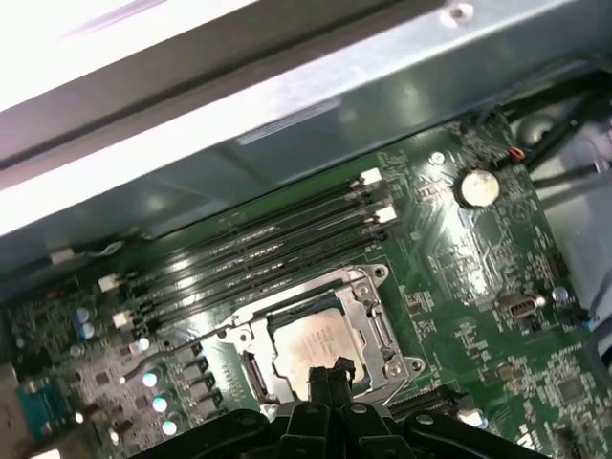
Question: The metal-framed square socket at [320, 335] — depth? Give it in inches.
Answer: 8.0 inches

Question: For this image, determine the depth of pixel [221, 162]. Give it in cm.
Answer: 11.6 centimeters

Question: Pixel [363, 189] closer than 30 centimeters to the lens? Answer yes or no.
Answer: Yes

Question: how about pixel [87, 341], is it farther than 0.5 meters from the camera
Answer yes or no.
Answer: No

